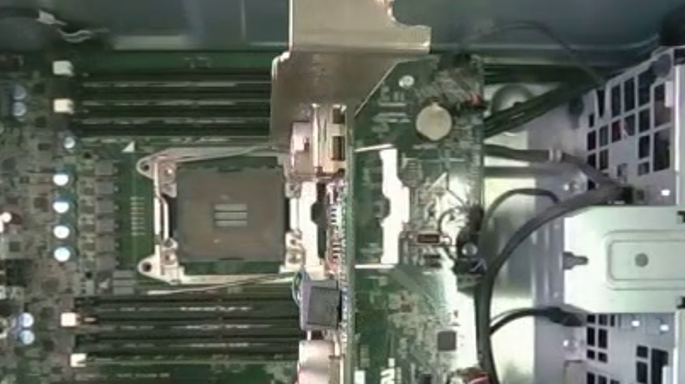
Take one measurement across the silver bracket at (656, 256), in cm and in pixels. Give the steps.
Physical size ≈ 4.8 cm
Opposite edges: (656, 206), (656, 311)
Size in the image = 311 - 206 = 105 px
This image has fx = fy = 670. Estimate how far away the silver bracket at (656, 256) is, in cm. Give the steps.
Depth = focal length * physical size / size in the image = 670 * 4.8 / 105 = 30.6 cm
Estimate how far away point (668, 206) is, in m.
0.302
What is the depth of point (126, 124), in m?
0.368
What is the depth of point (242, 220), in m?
0.371
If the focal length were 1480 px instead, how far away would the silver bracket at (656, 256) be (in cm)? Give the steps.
Depth = focal length * physical size / size in the image = 1480 * 4.8 / 105 = 67.7 cm
